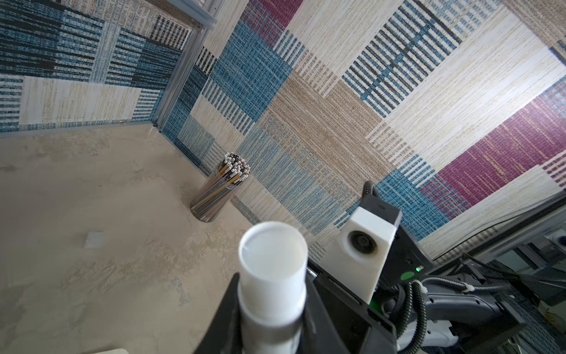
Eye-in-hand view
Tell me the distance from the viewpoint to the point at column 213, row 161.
74.6 centimetres
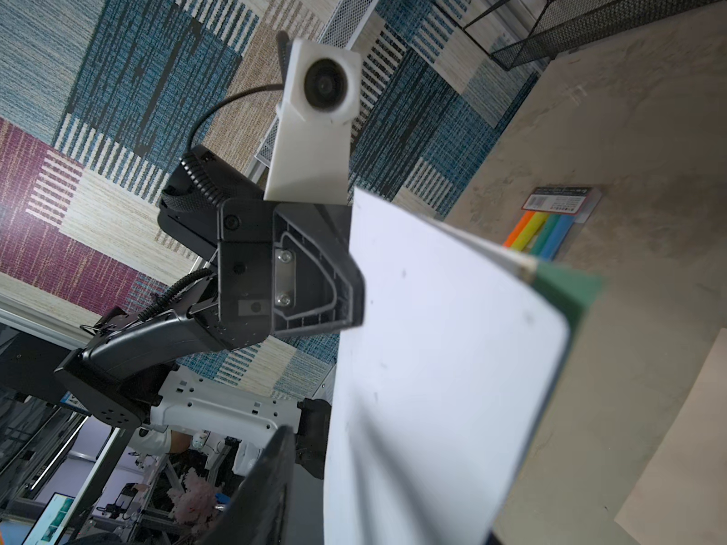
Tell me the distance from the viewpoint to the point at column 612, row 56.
48.7 centimetres
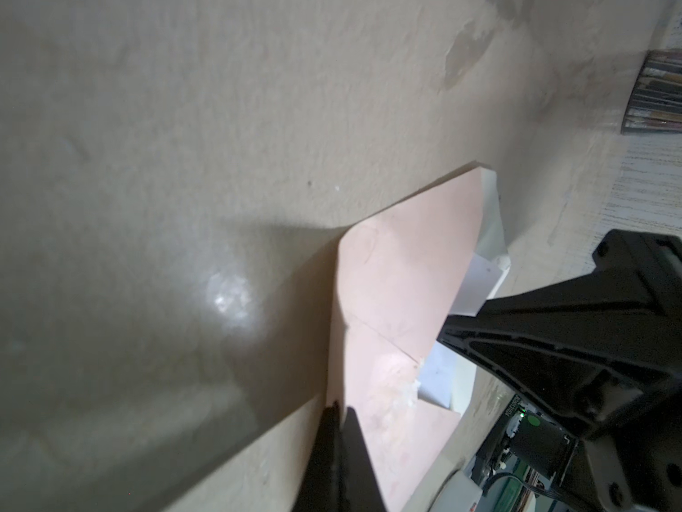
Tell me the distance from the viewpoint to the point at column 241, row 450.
8.7 centimetres
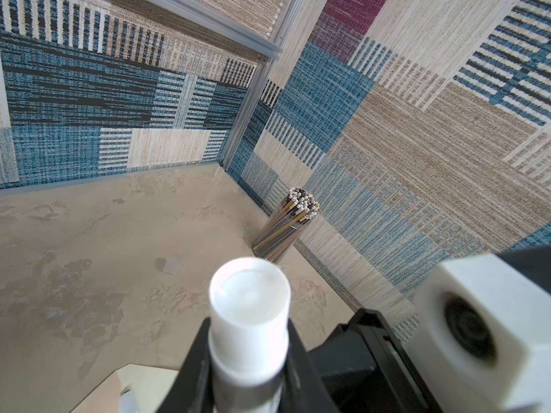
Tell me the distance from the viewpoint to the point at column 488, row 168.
50.1 centimetres
